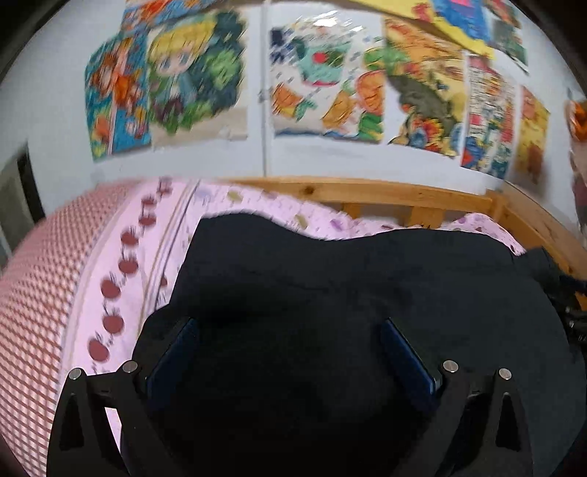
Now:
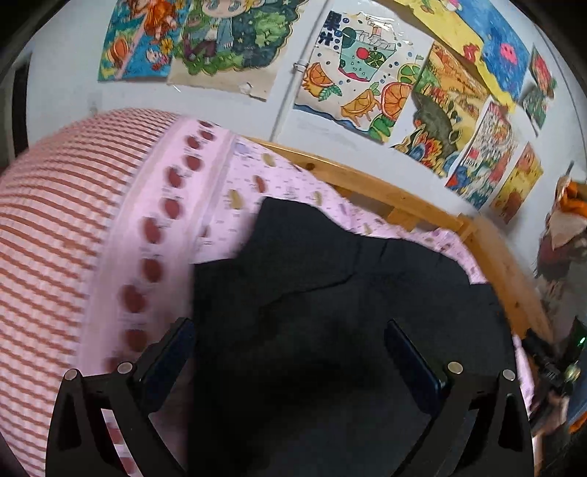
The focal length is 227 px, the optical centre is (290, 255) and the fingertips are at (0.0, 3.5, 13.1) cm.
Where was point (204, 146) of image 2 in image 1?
[160, 203]
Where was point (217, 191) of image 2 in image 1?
[177, 241]
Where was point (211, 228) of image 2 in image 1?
[167, 276]
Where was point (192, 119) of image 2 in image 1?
[153, 181]
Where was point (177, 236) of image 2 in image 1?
[135, 288]
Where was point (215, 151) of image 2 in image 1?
[173, 205]
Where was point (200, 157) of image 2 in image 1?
[155, 215]
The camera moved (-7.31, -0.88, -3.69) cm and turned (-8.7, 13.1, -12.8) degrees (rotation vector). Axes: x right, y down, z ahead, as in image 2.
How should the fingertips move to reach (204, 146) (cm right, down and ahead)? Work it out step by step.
Same point in image 1: (160, 203)
Lens distortion: too large to triangulate
Depth by eye ≈ 19.4 cm
Right of the camera ≈ -8.5 cm
Down from the camera ≈ -10.7 cm
From the fingertips = (right, down, depth) - fingertips = (-8.5, -10.7, 19.4) - (0.0, 3.5, 13.1) = (-8.5, -14.2, 6.3) cm
Would closing now pinch that exact spot? no
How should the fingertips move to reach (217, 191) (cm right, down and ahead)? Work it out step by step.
Same point in image 1: (177, 241)
Lens distortion: too large to triangulate
Depth by eye ≈ 19.2 cm
Right of the camera ≈ -6.6 cm
Down from the camera ≈ -5.7 cm
From the fingertips = (right, down, depth) - fingertips = (-6.6, -5.7, 19.2) - (0.0, 3.5, 13.1) = (-6.6, -9.2, 6.1) cm
Would closing now pinch that exact spot? no
